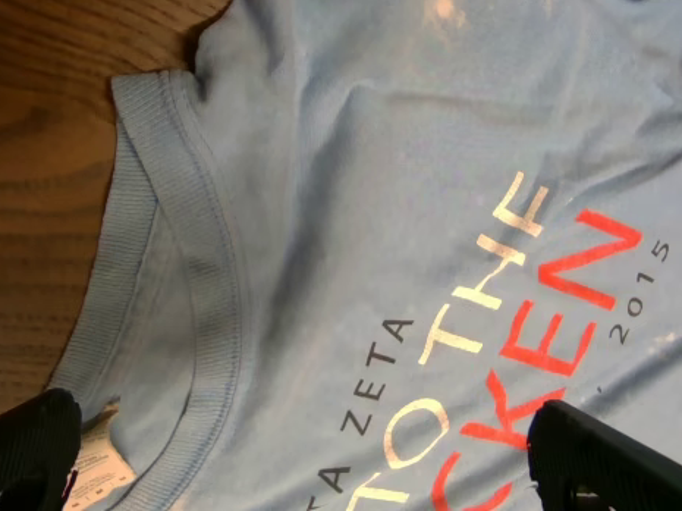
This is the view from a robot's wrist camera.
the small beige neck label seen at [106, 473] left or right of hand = Left
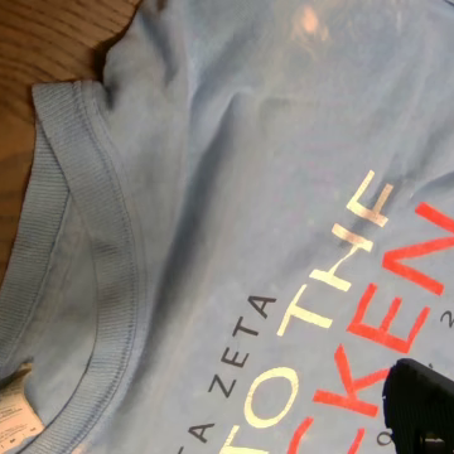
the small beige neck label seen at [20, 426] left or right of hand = Left
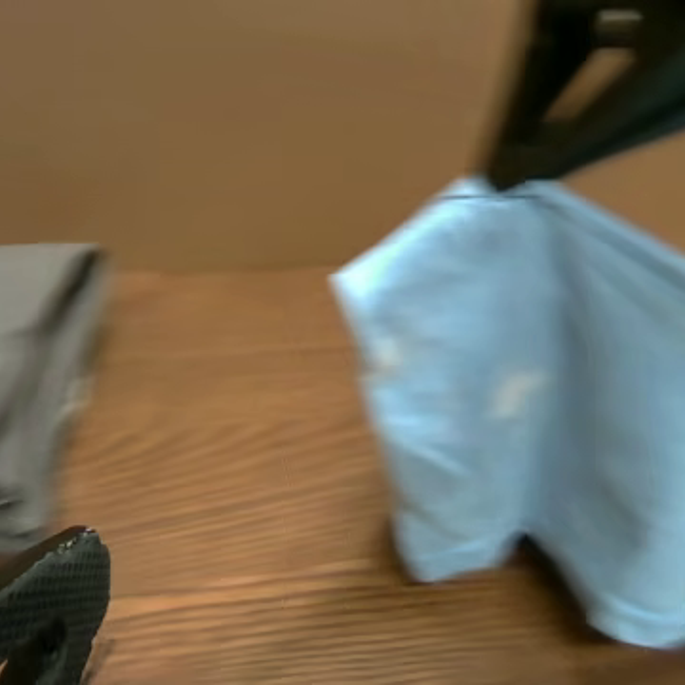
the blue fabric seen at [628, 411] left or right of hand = Right
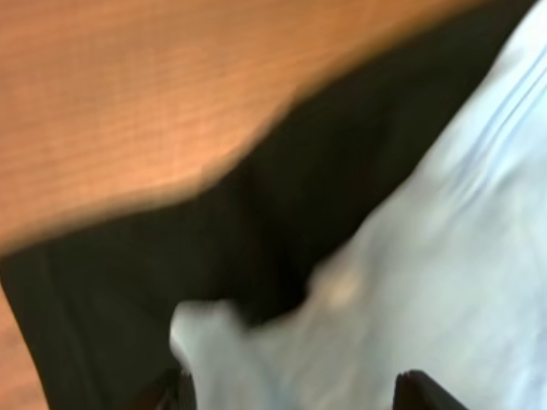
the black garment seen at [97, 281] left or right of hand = Left
